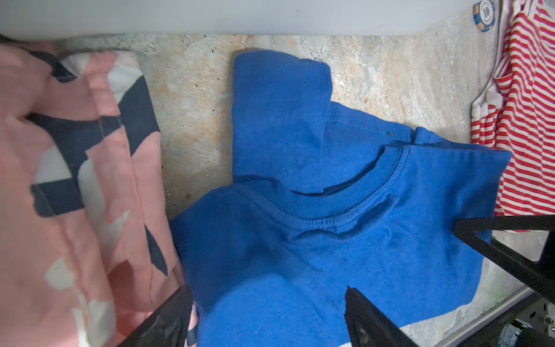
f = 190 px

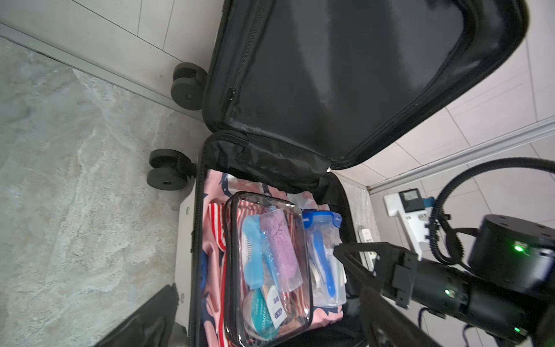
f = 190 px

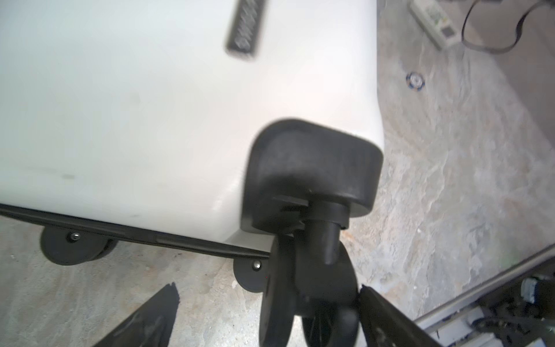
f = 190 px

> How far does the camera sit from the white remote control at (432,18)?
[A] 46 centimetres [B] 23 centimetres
A
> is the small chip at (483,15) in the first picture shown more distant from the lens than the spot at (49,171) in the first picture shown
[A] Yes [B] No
A
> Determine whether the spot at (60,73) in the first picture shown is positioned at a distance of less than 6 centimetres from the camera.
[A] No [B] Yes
A
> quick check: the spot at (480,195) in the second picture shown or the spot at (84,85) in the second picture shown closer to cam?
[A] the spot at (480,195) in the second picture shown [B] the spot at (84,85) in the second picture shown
B
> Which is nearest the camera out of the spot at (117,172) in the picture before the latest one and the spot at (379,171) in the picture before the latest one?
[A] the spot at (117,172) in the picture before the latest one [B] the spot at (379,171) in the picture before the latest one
A
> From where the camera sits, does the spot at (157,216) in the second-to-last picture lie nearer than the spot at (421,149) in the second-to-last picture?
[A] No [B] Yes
B
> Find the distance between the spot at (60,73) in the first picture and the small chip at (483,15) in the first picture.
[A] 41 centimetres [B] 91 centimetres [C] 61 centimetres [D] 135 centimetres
A
